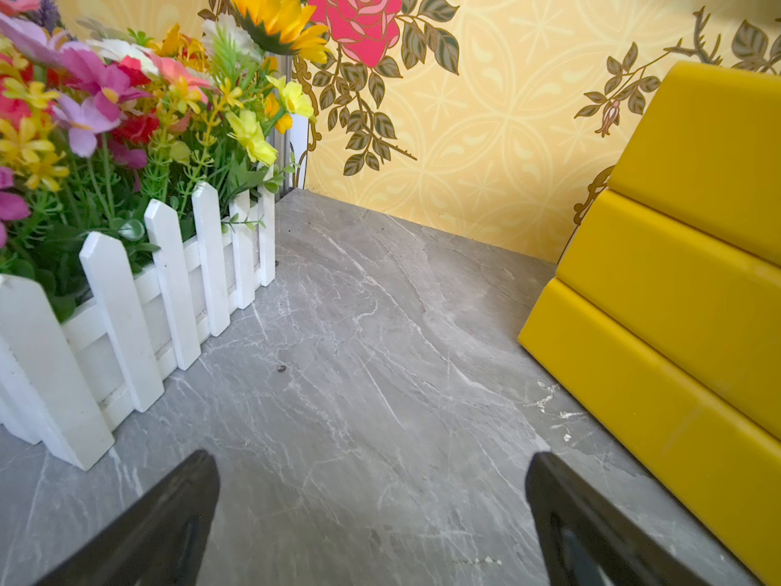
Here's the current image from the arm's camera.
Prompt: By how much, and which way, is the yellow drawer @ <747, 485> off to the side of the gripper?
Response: Right: 22.1 centimeters.

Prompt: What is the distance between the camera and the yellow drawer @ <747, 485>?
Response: 19.0 centimeters.

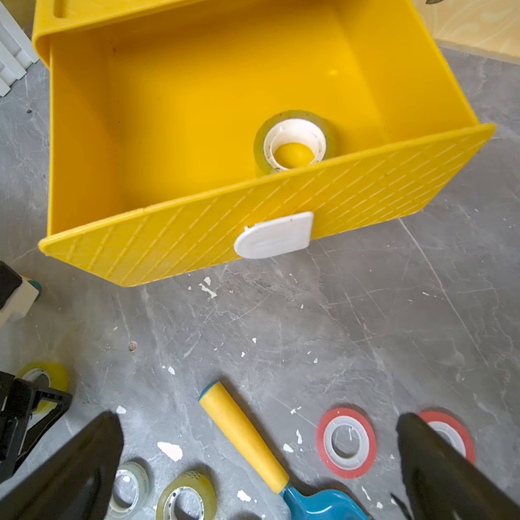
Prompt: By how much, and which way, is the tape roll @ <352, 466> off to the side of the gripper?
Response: Right: 8.5 centimeters.

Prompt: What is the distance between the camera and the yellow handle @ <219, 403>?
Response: 26.4 centimeters.

